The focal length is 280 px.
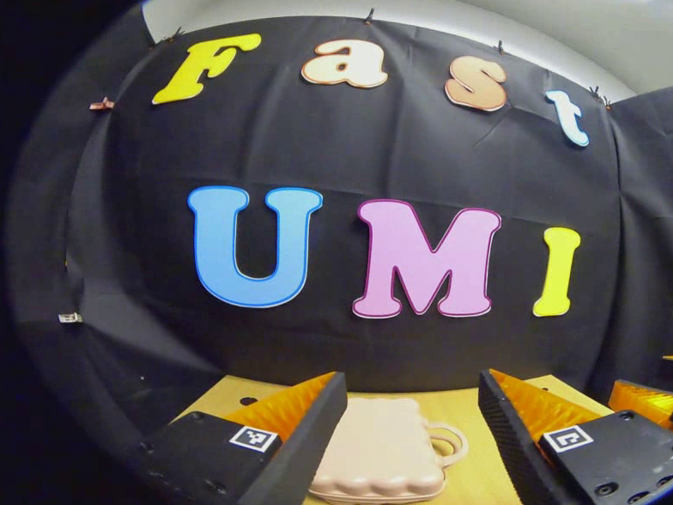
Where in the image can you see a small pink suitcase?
(380, 453)

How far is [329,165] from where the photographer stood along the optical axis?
24.13 inches

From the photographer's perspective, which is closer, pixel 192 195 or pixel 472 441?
pixel 472 441

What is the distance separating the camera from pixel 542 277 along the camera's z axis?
1.899 feet

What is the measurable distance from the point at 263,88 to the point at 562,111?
0.96 metres

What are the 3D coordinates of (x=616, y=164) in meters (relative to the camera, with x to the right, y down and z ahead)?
(0.953, -0.373, 0.539)

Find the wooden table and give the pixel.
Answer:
[466, 501]

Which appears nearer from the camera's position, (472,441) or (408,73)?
(472,441)

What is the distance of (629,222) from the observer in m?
0.52

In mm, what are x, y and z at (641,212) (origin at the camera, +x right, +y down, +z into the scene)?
(1009, -162, 484)

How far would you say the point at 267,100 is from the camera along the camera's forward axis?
62.0 centimetres

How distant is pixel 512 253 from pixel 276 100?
2.530ft

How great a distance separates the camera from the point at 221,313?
680mm

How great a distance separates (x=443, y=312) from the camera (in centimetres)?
61.0

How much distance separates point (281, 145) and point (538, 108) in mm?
781

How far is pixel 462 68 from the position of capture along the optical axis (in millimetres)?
598

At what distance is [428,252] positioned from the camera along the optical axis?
0.60m

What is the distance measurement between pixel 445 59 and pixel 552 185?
553 millimetres
